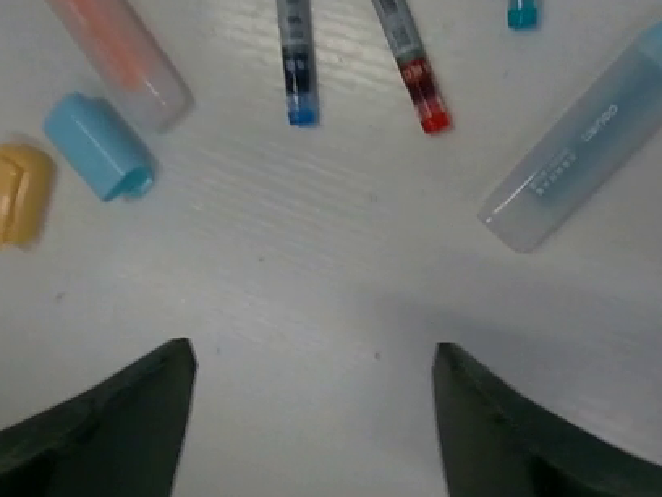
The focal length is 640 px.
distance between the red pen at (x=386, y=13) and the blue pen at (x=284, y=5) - 0.037 m
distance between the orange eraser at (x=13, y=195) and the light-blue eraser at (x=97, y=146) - 0.047 m
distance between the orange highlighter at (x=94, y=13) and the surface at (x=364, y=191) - 0.123 m
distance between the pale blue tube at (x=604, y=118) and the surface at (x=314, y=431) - 0.163 m
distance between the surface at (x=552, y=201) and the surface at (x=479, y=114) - 0.039 m
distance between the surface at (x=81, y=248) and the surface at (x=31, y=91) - 0.068 m
